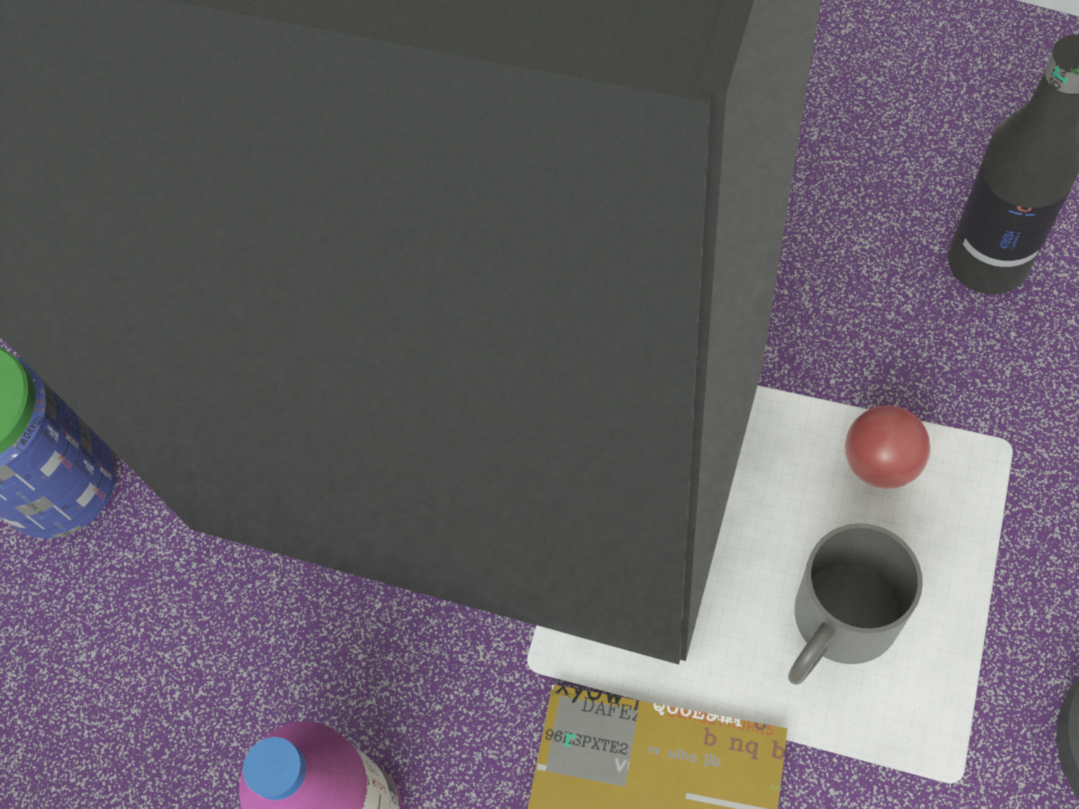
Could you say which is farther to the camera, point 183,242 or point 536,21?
point 183,242

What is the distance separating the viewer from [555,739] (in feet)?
2.738

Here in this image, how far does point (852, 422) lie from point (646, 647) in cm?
20.9

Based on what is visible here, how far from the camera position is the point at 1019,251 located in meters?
0.900

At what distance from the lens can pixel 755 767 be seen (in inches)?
32.15

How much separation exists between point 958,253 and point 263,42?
0.699 m

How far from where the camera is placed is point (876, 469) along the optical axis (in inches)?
33.87

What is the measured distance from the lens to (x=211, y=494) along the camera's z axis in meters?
0.822

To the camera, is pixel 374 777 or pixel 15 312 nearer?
pixel 15 312

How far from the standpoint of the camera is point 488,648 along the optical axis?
34.47 inches

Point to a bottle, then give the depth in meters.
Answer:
(1021,182), 0.831 meters

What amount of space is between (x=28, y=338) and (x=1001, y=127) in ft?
1.989

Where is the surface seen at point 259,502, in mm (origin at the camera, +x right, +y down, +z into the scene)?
(-174, 61, 803)

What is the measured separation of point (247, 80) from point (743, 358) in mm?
359

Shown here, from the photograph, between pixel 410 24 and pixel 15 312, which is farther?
pixel 15 312

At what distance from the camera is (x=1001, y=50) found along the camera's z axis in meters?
1.046

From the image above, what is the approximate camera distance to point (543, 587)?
0.785m

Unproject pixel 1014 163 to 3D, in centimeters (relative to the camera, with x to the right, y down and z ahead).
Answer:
(30.4, -15.4, 82.7)
